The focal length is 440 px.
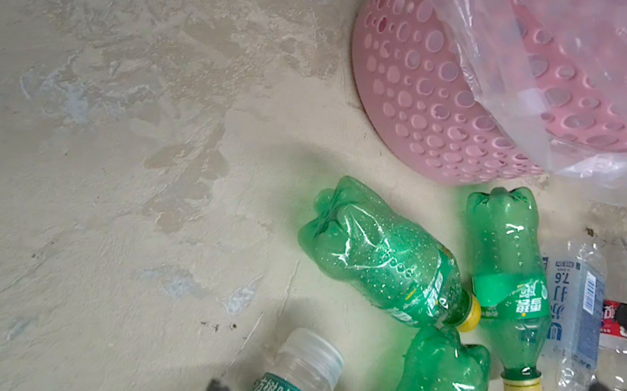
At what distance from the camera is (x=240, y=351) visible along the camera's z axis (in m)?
0.305

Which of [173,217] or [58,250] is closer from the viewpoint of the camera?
[58,250]

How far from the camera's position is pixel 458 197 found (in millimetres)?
393

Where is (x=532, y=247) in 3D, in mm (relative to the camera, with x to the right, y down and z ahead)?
(180, 40, 335)

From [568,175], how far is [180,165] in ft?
0.781

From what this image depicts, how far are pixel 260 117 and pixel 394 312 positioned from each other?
0.163 m

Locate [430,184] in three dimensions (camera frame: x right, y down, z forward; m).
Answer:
(0.106, -0.010, 0.382)

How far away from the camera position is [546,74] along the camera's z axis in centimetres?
18.3

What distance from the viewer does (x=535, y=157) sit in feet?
0.710

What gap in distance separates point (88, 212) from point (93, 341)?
0.221 ft

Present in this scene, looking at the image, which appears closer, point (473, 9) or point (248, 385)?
point (473, 9)

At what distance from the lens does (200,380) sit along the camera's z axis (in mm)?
294

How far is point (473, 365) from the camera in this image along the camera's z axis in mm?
297

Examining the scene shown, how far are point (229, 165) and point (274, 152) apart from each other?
0.105ft

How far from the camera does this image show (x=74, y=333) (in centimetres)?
27.7

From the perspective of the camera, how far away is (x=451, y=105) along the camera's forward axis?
0.895 ft

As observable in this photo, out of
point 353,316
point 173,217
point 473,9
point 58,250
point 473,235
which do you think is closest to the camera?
point 473,9

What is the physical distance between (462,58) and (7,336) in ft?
0.892

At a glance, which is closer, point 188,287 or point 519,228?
point 188,287

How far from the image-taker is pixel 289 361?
28.3 cm

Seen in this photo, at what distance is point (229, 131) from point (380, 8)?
13.8 cm

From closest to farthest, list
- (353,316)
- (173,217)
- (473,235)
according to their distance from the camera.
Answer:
(173,217)
(353,316)
(473,235)

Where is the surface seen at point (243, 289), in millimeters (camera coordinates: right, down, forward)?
(-42, 56, 311)
